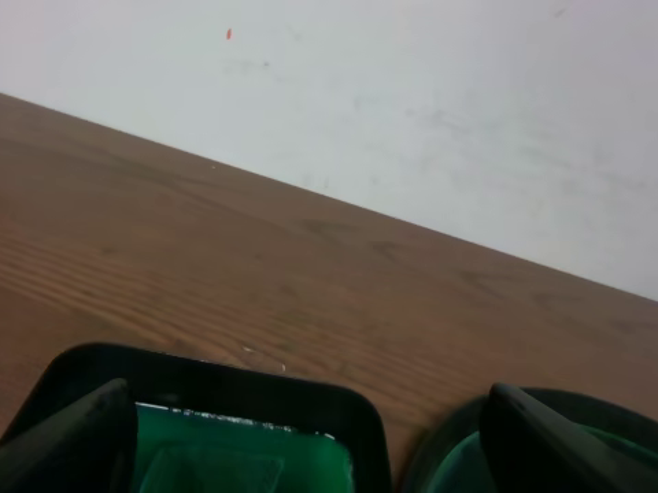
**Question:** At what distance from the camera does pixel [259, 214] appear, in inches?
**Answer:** 20.8 inches

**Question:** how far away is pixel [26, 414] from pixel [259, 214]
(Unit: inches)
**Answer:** 13.7 inches

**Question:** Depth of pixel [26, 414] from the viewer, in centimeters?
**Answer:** 20.7 centimeters

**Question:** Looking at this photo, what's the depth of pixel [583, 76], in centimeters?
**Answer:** 51.4 centimeters

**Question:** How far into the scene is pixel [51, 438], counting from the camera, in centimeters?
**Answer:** 6.5 centimeters

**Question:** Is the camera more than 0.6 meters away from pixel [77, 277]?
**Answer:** no

